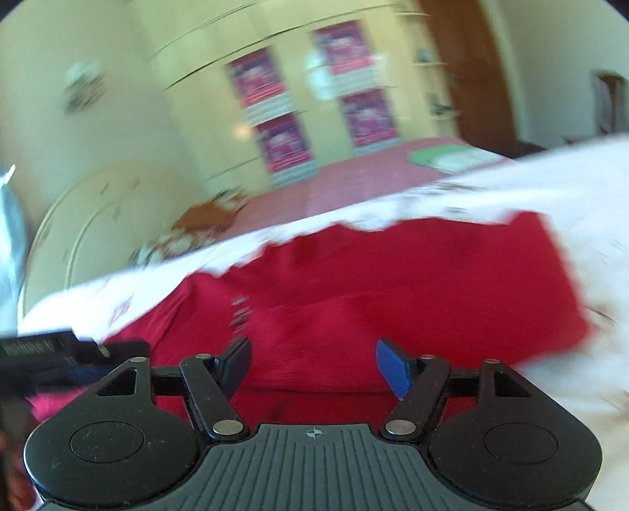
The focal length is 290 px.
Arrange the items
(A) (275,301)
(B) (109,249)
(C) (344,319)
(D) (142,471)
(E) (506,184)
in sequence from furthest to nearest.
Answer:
(B) (109,249) → (E) (506,184) → (A) (275,301) → (C) (344,319) → (D) (142,471)

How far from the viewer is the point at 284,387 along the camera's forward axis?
188 millimetres

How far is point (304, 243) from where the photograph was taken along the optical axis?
331mm

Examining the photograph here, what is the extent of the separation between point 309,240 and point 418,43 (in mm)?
2766

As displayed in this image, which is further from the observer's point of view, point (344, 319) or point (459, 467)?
point (344, 319)

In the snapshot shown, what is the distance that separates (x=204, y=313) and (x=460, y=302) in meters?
0.228

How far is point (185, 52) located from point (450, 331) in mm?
2696

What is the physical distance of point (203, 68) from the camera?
72.82 inches

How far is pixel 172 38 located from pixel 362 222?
2614mm

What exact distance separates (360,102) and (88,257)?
2.122 m

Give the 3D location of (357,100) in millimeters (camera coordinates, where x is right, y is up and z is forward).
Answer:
(330, 1337, 2009)

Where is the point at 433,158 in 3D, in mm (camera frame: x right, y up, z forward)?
(561, 538, 1249)

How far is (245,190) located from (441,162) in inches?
69.32

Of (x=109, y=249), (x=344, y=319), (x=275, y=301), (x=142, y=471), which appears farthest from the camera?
(x=109, y=249)

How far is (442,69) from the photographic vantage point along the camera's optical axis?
2100 mm

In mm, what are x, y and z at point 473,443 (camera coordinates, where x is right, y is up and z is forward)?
(34, -37, 48)

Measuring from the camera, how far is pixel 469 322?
0.152m

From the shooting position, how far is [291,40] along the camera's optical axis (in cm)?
174.5

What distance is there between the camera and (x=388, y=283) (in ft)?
0.791

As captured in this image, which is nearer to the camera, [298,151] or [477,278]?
[477,278]

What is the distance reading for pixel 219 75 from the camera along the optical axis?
6.236 ft

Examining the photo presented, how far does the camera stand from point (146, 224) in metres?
1.557
